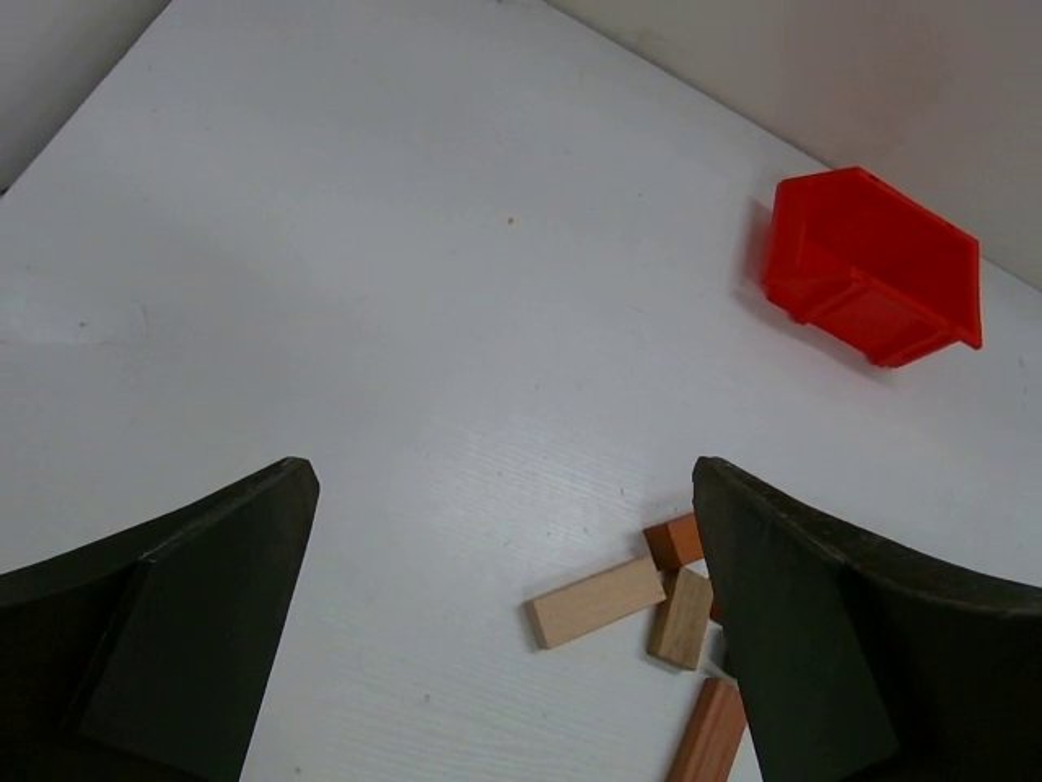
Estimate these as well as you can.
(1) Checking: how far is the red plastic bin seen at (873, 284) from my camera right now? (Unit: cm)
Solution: Its depth is about 49.3 cm.
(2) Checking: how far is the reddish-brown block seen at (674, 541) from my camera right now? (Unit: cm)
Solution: Its depth is about 41.0 cm.
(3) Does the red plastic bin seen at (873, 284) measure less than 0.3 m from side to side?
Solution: yes
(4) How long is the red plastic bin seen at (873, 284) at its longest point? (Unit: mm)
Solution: It's about 192 mm long.
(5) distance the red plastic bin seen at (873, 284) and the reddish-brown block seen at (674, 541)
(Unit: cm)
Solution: About 26.5 cm, straight-line.
